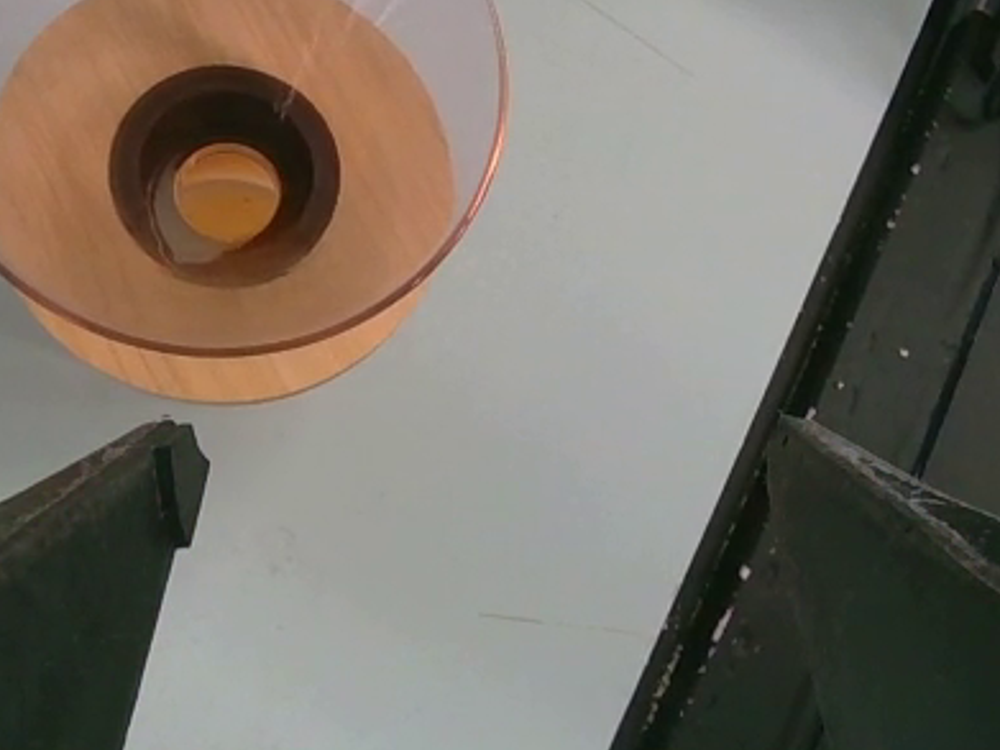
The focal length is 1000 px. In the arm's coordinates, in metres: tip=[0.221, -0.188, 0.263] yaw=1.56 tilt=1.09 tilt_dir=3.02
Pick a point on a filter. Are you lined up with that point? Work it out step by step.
Filter: at (203, 60)
Spot straight below the gripper: (342, 492)
Offset right in the picture ≈ -0.051 m
Offset up in the picture ≈ 0.112 m
Picture right, in the arm's axes = (cos(yaw), sin(yaw)) = (cos(1.56), sin(1.56)) = (0.011, 1.000)
Picture up, in the arm's axes = (-sin(yaw), cos(yaw)) = (-1.000, 0.011)
Move = offset right × picture right + offset up × picture up = -0.051 × (0.011, 1.000) + 0.112 × (-1.000, 0.011) = (-0.113, -0.050) m
Goal = tip + move = (0.221, -0.188) + (-0.113, -0.050) = (0.108, -0.238) m
Distance to move = √((-0.113)² + (-0.050)²) = 0.124 m
Lined up (within 0.02 m)? 0.124 ≥ 0.02, so no
